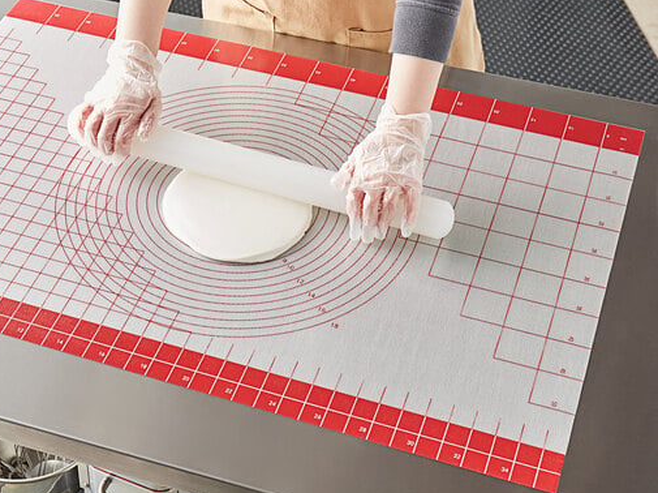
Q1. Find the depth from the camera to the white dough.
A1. ~7.3 feet.

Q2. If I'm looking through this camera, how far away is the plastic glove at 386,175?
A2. ~7.1 feet.

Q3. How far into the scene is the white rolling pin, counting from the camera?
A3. ~7.3 feet.

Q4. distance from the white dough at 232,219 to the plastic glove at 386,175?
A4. ~0.7 feet.

